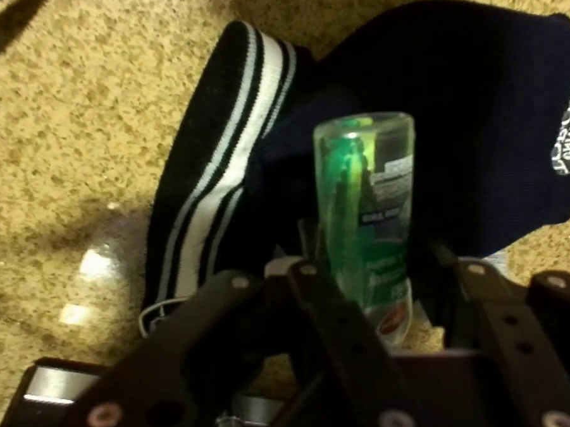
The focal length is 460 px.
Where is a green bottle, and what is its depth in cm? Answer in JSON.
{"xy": [367, 195], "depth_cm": 14.8}
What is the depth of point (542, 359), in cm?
8.6
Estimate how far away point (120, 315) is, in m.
0.33
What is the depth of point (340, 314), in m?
0.10
